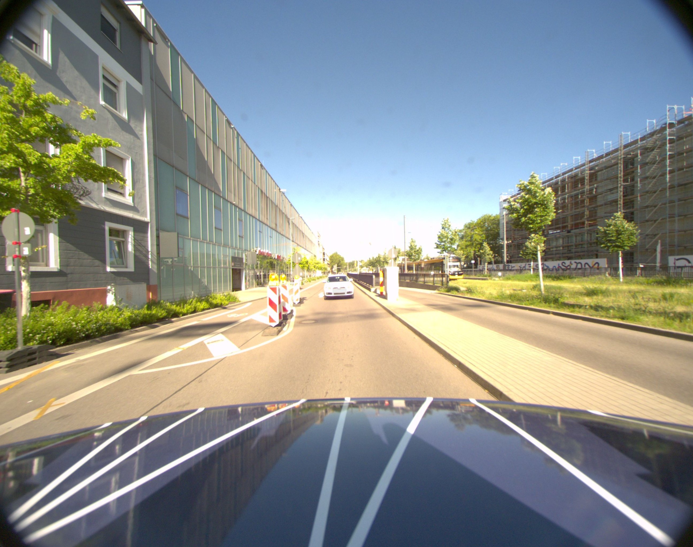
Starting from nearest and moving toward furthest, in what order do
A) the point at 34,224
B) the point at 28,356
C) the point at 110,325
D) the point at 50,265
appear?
the point at 28,356 → the point at 34,224 → the point at 110,325 → the point at 50,265

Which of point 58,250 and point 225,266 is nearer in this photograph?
point 58,250

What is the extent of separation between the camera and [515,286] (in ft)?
64.4

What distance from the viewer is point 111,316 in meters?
7.13

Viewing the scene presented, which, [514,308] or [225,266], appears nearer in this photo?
[514,308]

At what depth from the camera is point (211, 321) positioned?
986cm

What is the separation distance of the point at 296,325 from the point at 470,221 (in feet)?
264

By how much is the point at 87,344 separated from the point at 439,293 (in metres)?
17.3

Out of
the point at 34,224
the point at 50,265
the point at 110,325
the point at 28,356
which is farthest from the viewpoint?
the point at 50,265

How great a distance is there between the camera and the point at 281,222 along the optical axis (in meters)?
45.4

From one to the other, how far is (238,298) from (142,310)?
35.2 feet

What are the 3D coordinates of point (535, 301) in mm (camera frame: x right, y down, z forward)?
(8439, 1116, 10936)

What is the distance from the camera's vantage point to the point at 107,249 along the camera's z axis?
1143 centimetres

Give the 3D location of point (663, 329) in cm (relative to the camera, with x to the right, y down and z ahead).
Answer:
(729, 124, 562)

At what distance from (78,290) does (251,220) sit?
2137cm

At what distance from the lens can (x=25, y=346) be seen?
4.99 m

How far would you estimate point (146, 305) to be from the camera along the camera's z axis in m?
9.69

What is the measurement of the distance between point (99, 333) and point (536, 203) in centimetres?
1641

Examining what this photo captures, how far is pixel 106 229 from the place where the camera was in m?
11.4

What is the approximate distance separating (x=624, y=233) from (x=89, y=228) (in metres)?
36.7

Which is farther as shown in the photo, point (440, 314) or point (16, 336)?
point (440, 314)

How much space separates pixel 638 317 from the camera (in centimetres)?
690

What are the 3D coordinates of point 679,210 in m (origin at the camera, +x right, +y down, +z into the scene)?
(44.25, -8.71, 32.45)
